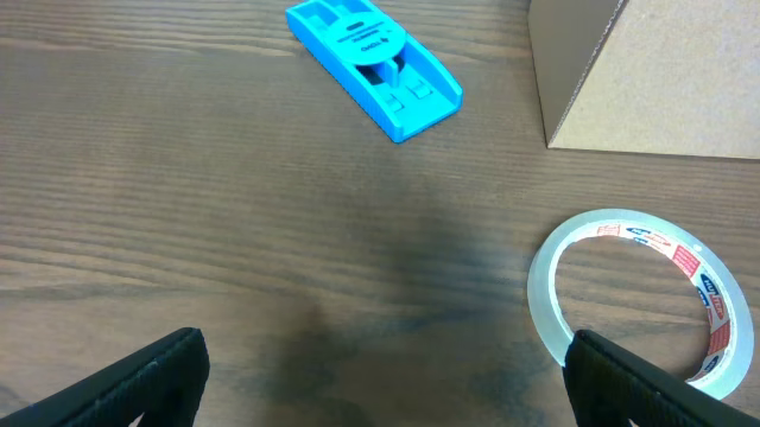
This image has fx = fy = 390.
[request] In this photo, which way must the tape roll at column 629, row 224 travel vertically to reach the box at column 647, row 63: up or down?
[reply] up
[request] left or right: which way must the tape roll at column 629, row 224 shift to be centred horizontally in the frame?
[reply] left
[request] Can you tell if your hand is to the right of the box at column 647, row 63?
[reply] No
